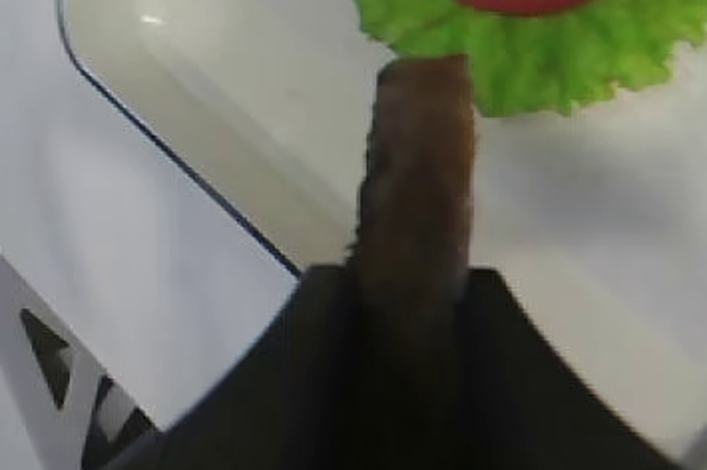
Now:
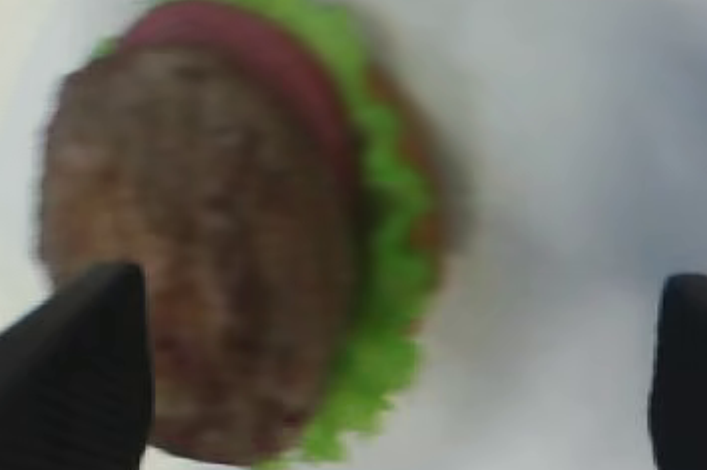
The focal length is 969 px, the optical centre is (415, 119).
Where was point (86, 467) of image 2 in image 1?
on the gripper
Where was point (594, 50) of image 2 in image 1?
out of view
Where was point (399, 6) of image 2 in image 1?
out of view
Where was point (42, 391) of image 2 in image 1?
on the gripper
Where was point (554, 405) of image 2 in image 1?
out of view
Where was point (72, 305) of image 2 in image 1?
on the gripper
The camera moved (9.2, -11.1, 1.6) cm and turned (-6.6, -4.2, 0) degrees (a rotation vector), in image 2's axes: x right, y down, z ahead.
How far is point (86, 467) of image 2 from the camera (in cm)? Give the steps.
Match in image 1: it moves with the camera, so can't triangulate
Depth by eye ≈ 10.1 cm
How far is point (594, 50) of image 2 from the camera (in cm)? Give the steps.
Match in image 1: out of view, so can't triangulate
Depth by eye ≈ 19.4 cm
